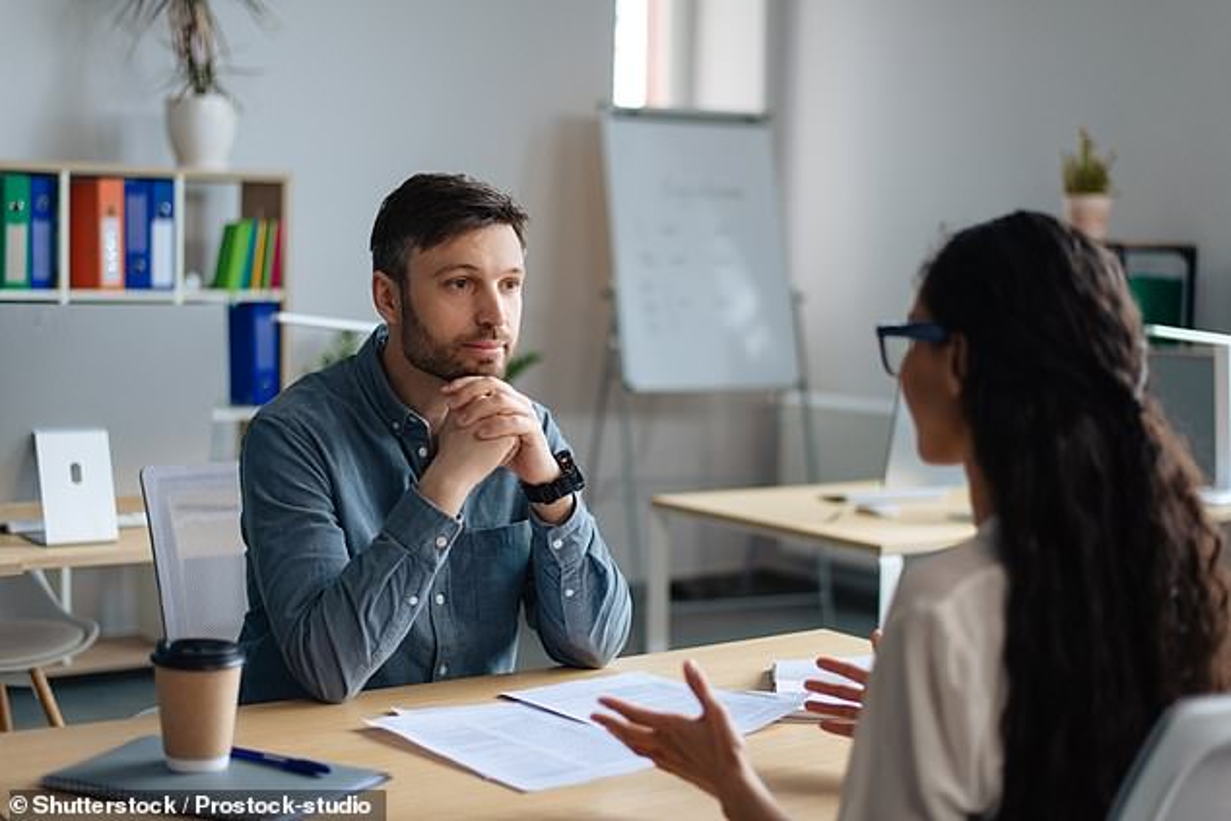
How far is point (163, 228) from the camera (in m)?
5.129
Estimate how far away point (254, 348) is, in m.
5.258
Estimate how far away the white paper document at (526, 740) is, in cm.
189.1
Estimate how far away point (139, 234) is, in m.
5.102
